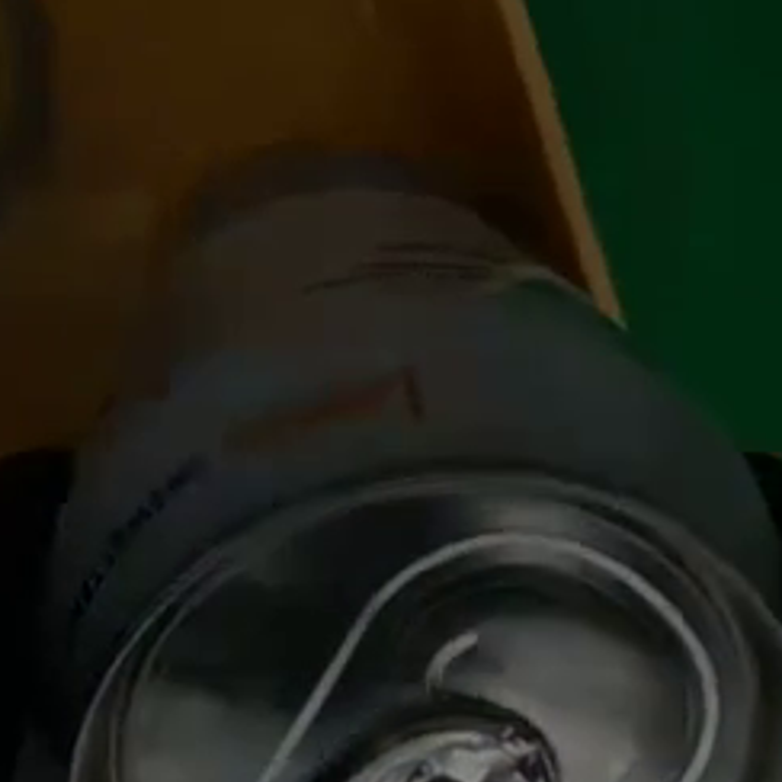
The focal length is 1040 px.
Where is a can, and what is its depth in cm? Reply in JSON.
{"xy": [424, 661], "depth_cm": 7.3}
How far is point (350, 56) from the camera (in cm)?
17.0
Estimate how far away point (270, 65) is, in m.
0.17
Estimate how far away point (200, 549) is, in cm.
7.1
